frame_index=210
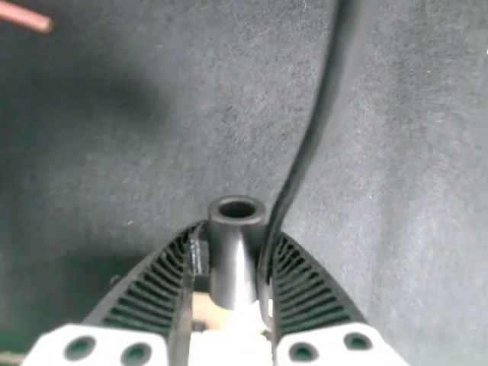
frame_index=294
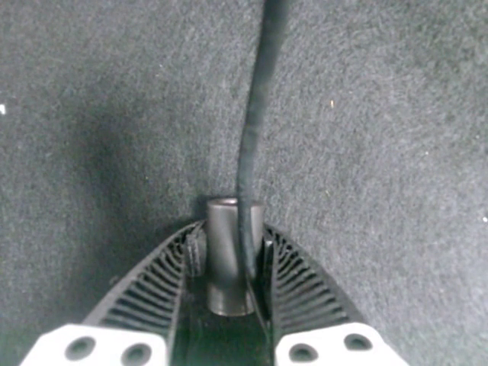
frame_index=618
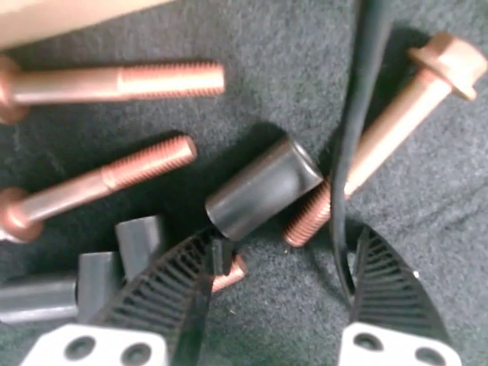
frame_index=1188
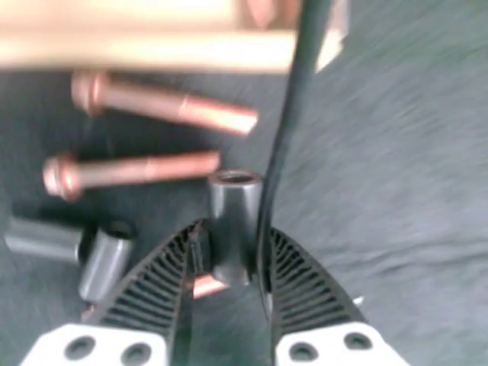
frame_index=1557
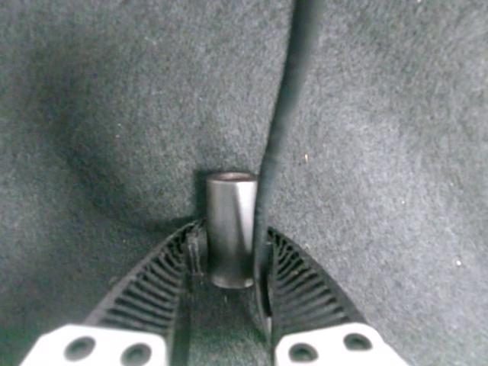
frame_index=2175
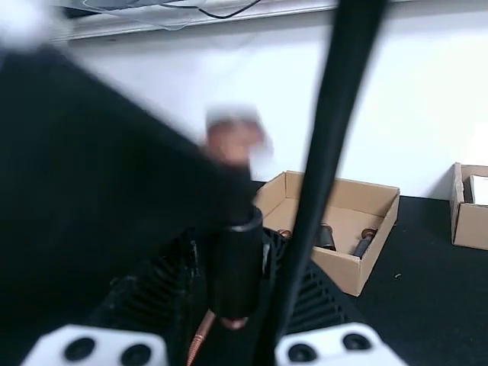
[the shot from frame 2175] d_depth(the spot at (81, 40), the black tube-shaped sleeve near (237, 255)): 19.2 inches
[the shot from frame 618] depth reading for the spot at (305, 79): 4.3 inches
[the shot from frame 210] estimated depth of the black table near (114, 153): 8.4 inches
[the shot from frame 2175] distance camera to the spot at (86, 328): 2.9 inches
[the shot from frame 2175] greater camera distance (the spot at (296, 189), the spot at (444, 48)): the spot at (296, 189)
